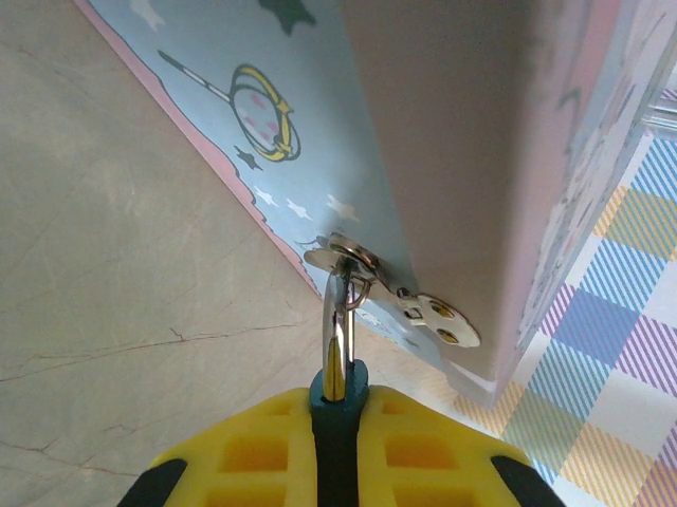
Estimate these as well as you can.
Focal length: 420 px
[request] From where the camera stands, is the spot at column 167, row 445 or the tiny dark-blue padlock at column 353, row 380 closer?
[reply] tiny dark-blue padlock at column 353, row 380
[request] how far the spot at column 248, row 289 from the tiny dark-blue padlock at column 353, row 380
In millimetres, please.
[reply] 58
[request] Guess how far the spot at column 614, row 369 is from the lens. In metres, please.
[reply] 0.597
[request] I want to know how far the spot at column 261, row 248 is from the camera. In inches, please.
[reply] 5.0
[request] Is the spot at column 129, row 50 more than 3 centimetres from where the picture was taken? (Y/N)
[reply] Y
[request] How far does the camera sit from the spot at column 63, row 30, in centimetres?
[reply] 6.7
